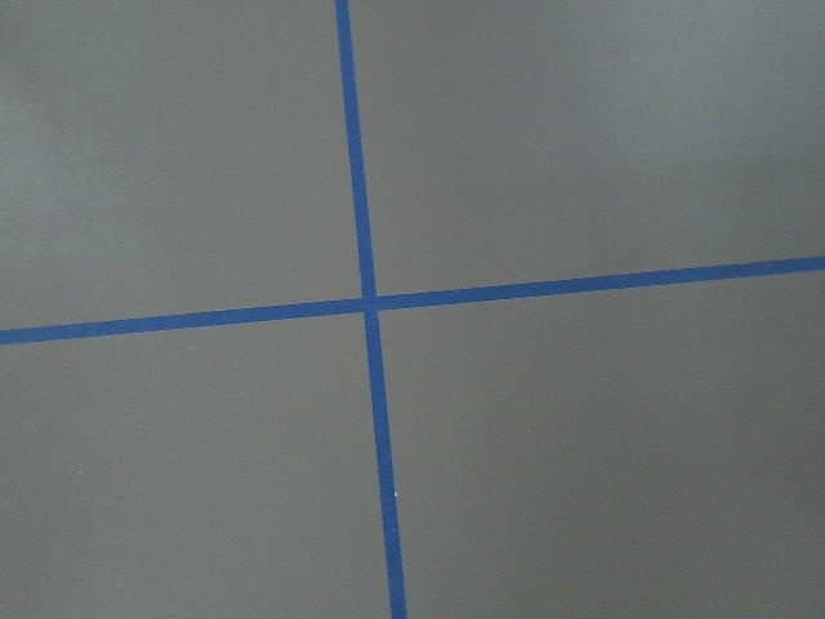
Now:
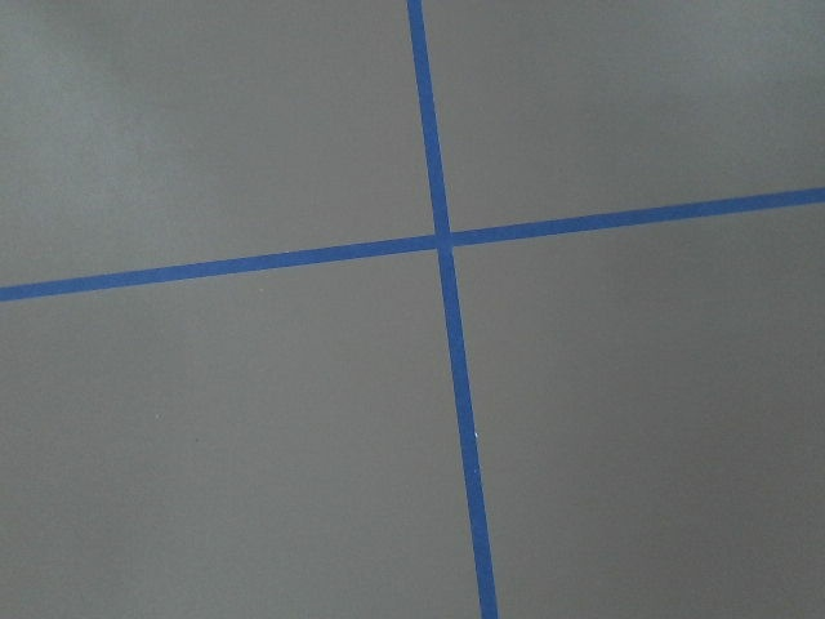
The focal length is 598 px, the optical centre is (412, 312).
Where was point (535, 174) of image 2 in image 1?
[459, 243]
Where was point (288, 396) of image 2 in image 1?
[213, 453]
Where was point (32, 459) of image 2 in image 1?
out of view
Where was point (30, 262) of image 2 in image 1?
out of view
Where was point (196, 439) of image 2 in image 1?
[119, 495]
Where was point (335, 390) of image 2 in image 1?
[260, 448]
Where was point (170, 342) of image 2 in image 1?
[97, 397]
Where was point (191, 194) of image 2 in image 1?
[123, 249]
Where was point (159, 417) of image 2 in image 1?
[82, 472]
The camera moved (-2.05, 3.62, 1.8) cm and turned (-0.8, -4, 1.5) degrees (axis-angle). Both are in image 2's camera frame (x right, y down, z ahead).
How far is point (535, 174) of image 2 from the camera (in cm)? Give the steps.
In image 1: (459, 243)
Lens distortion: small
Corrected for the turn = (459, 243) rotated by (0.8, 4, -1.5) degrees = (499, 232)
Shift in y = 232 - 174 = 58 px
Pixels from centre = 232 - 312 = -80 px
Depth = (focal length * move down - pixels from centre * move ahead) / shift = (598 * 3.62 - (-80) * 1.8) / 58 = (2164.76 - (-144)) / 58 = 2308.76 / 58 = 39.8 cm
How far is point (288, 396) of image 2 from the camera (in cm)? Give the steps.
In image 1: (213, 453)
Lens distortion: small
Corrected for the turn = (213, 453) rotated by (0.8, 4, -1.5) degrees = (262, 446)
Shift in y = 446 - 396 = 50 px
Pixels from centre = 446 - 312 = 134 px
Depth = (focal length * move down - pixels from centre * move ahead) / shift = (598 * 3.62 - 134 * 1.8) / 50 = (2164.76 - 241.2) / 50 = 1923.56 / 50 = 38.5 cm
